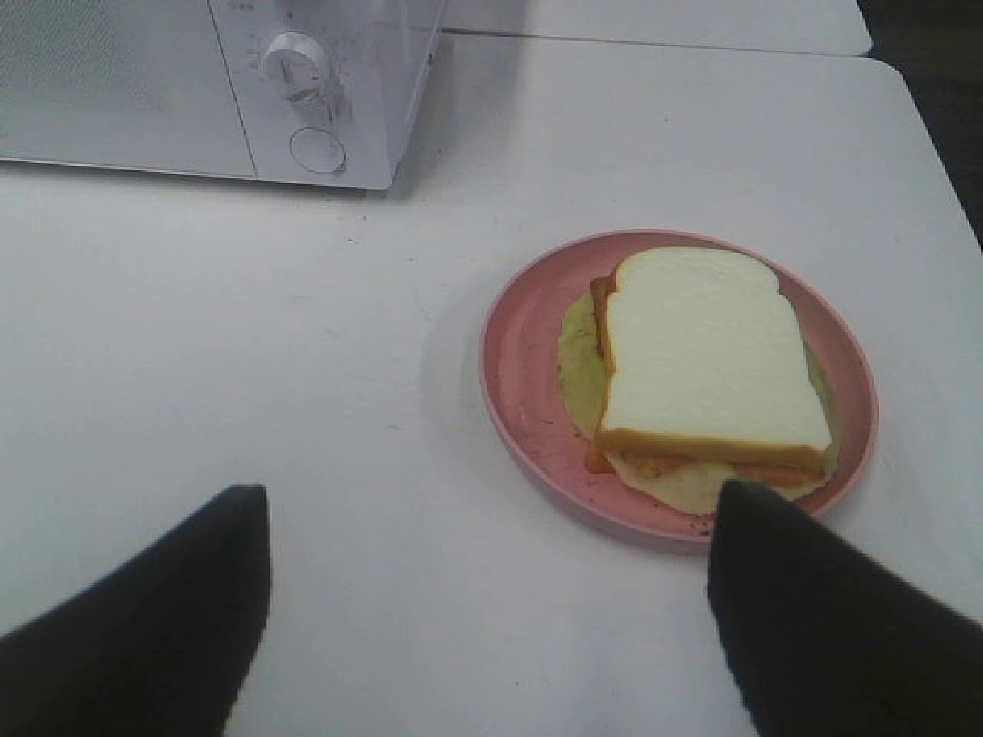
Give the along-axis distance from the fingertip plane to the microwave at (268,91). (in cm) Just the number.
40.0

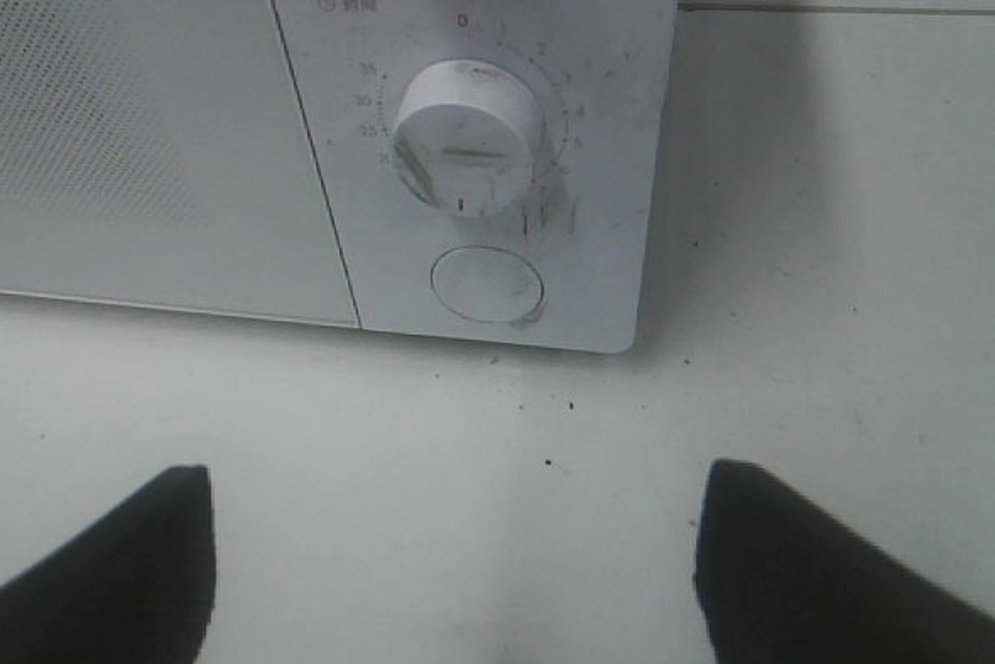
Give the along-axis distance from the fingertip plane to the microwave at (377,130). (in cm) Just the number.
12.9

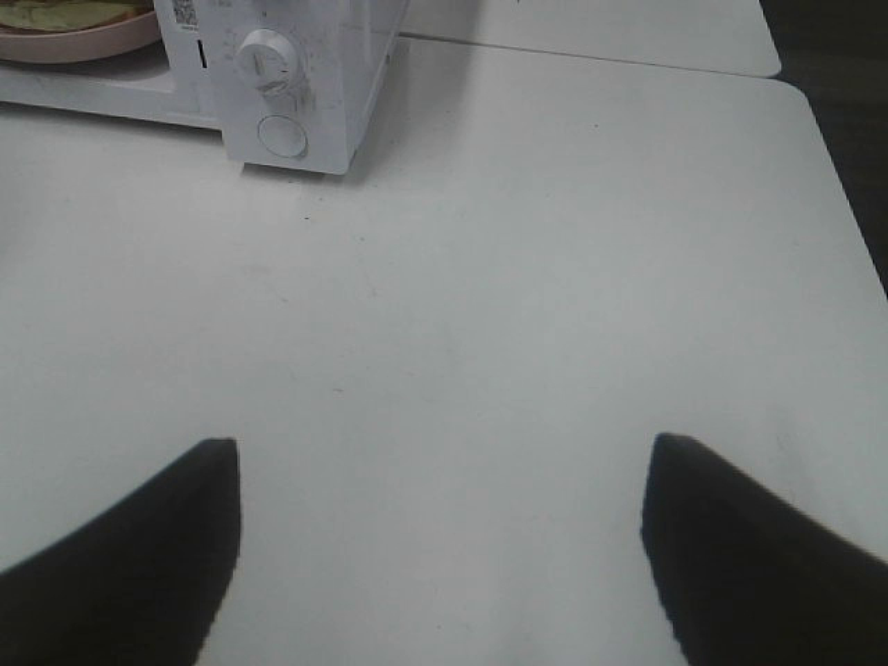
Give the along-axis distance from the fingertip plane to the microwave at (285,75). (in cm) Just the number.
37.5

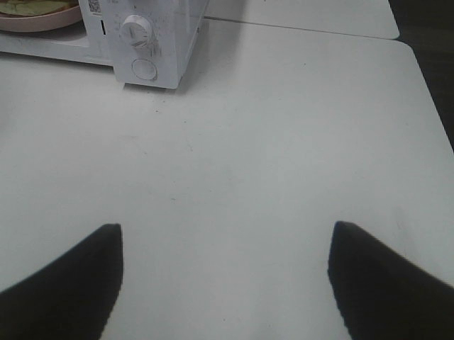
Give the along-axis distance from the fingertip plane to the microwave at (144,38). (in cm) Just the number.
37.4

